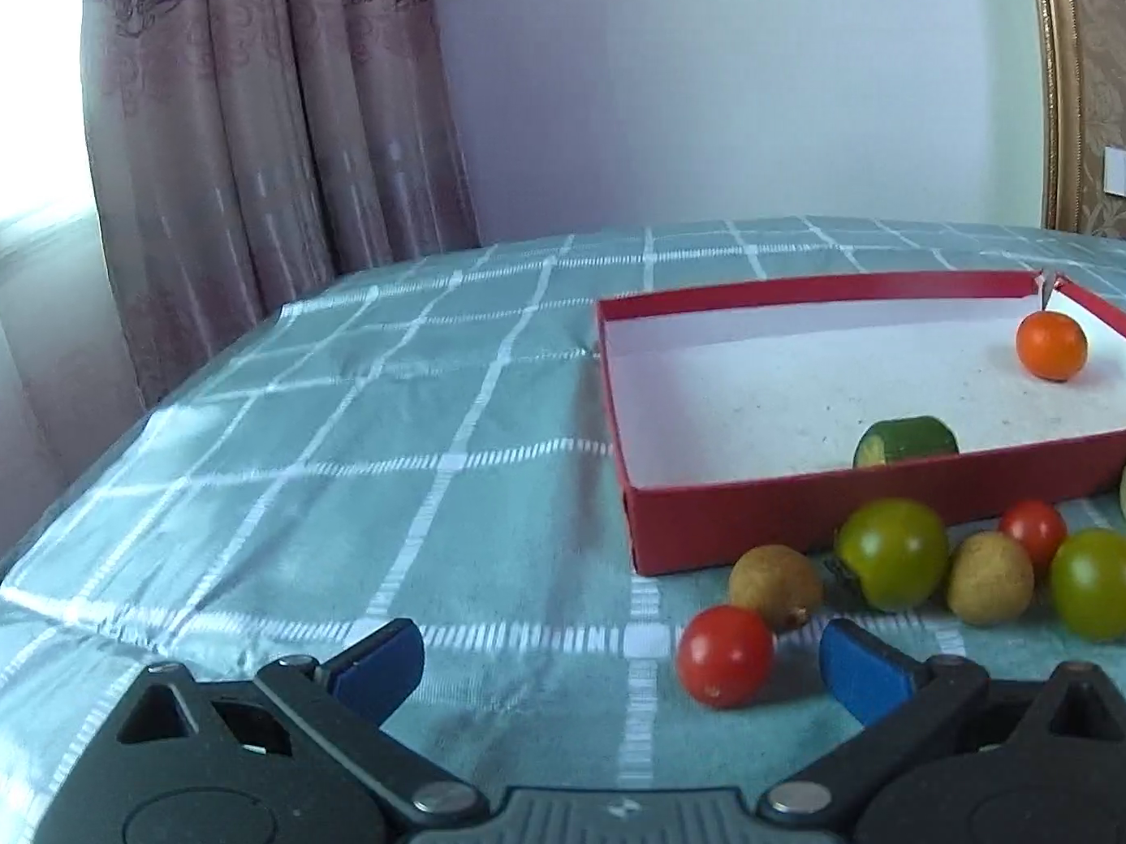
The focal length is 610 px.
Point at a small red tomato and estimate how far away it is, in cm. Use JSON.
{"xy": [728, 646], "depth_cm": 14.8}
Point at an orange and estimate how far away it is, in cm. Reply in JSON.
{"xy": [1048, 338], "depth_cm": 27.1}
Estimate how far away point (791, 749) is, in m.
0.139
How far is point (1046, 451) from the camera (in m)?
0.180
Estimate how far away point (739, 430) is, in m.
0.268
